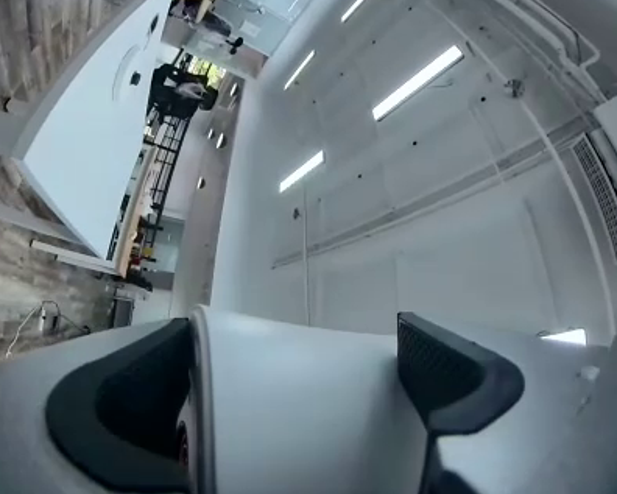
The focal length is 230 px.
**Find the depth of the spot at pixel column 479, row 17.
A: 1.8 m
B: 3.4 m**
A

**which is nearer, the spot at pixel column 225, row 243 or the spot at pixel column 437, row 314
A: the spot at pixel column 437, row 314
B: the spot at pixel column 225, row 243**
A

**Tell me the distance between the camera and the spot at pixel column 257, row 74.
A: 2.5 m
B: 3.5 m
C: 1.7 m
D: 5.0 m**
D

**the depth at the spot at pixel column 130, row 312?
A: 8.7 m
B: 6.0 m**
B

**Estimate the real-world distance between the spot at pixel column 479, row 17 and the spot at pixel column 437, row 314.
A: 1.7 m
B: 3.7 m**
B

